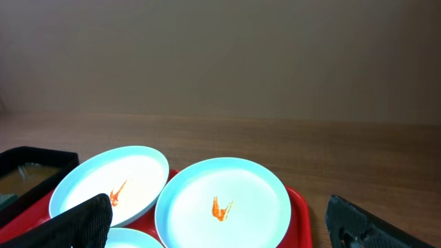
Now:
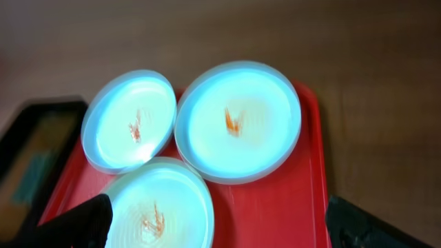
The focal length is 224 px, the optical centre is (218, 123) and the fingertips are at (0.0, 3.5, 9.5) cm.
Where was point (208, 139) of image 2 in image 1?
[189, 221]
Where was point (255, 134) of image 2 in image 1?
[240, 226]
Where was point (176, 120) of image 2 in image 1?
[161, 196]
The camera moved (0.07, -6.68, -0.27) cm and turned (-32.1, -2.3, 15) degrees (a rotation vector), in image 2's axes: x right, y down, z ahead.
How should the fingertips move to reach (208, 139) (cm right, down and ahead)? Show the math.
Same point in image 1: (189, 221)
Lens distortion: small
With the camera's turn undone = (189, 221) rotated by (32.1, 2.3, -15) degrees = (208, 94)
Disparity in y = 94 - 139 = -45 px
Pixels from centre = 94 - 123 = -29 px
Depth = (focal length × move down - pixels from centre × move ahead) / disparity = (224 × (-6.68) - (-29) × (-0.27)) / (-45) = (-1496.32 - 7.83) / (-45) = -1504.15 / (-45) = 33.4 cm
Right of the camera = (x - centre x) × depth / focal length = (208 - 218) × 33.4 / 224 = -1.5 cm
Down from the camera = (y - centre y) × depth / focal length = (139 - 123) × 33.4 / 224 = 2.4 cm
From the fingertips = (right, down, depth) - fingertips = (-1.5, 2.4, 33.4) - (0.0, 3.5, 9.5) = (-1.5, -1.1, 23.9) cm
Between the fingers? no
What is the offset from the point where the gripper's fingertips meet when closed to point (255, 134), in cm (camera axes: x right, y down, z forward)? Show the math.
Same point in image 1: (240, 226)
Lens distortion: small
With the camera's turn undone = (240, 226) rotated by (32.1, 2.3, -15) degrees = (255, 86)
Disparity in y = 86 - 134 = -48 px
Pixels from centre = 86 - 123 = -37 px
Depth = (focal length × move down - pixels from centre × move ahead) / disparity = (224 × (-6.68) - (-37) × (-0.27)) / (-48) = (-1496.32 - 9.99) / (-48) = -1506.31 / (-48) = 31.4 cm
Right of the camera = (x - centre x) × depth / focal length = (255 - 218) × 31.4 / 224 = 5.2 cm
Down from the camera = (y - centre y) × depth / focal length = (134 - 123) × 31.4 / 224 = 1.5 cm
From the fingertips = (right, down, depth) - fingertips = (5.2, 1.5, 31.4) - (0.0, 3.5, 9.5) = (5.2, -2.0, 21.9) cm
Between the fingers? no
